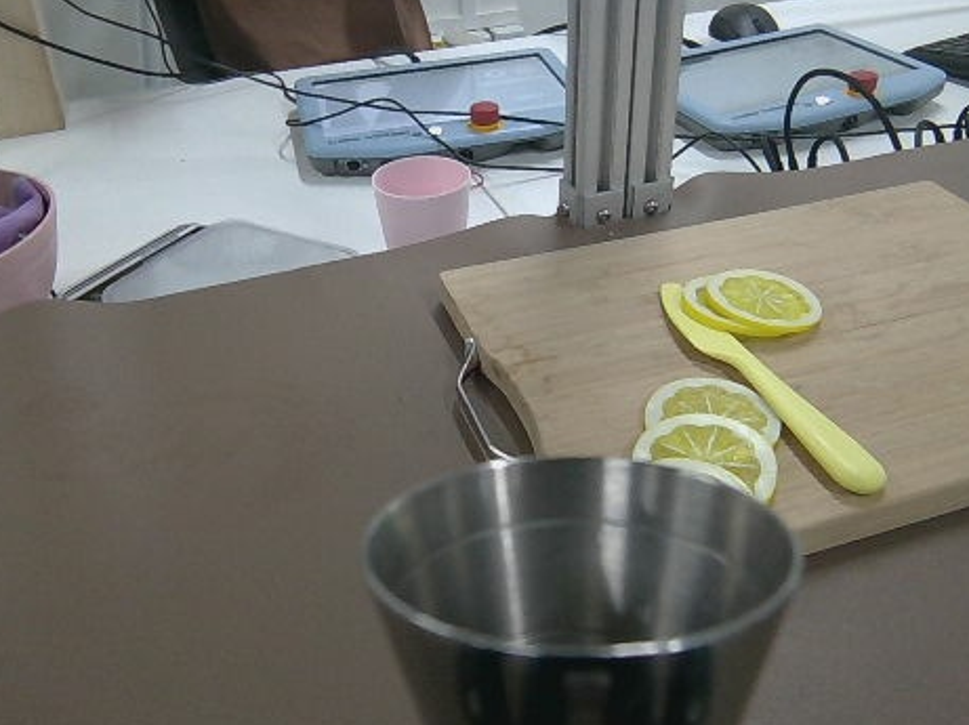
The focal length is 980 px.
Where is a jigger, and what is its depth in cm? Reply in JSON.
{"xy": [581, 608], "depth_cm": 17.4}
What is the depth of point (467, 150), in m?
0.93
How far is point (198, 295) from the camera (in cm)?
55.8
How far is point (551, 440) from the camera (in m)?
0.42
